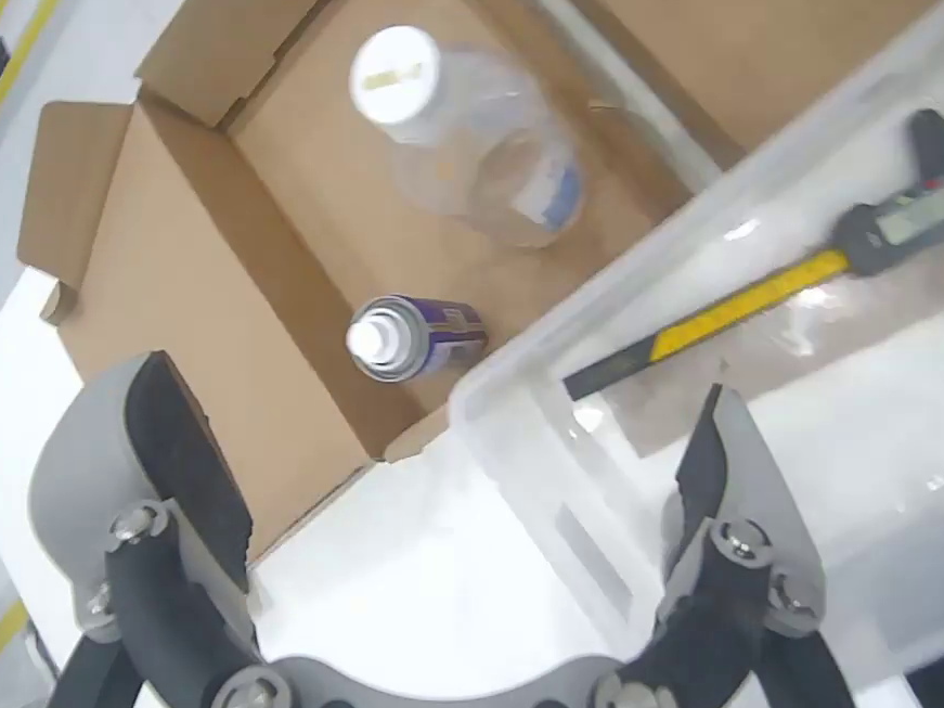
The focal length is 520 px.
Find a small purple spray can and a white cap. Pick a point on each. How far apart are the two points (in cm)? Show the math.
Small purple spray can: at (411, 337), depth ≈ 26.0 cm
White cap: at (396, 76), depth ≈ 15.5 cm
Offset across the image ≈ 7.5 cm
Depth offset = 26.0 - 15.5 = 10.5 cm
Total distance = √(offset across the image² + depth offset²) = √(7.5² + 10.5²) = 12.9 cm
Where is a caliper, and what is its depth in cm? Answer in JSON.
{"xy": [790, 273], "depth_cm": 26.4}
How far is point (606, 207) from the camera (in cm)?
30.3
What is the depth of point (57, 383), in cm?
51.1
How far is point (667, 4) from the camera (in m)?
0.285
